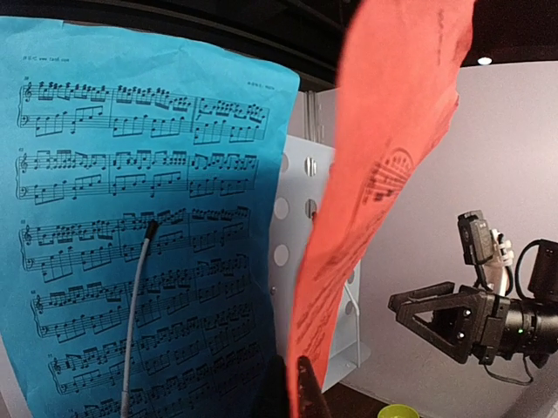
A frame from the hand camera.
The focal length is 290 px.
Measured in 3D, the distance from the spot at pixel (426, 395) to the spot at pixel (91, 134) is 0.98m.
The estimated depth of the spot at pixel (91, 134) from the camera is 0.14m.
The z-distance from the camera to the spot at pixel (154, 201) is 0.18m.
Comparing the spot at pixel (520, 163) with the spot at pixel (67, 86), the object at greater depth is the spot at pixel (520, 163).
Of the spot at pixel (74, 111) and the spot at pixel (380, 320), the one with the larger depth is the spot at pixel (380, 320).
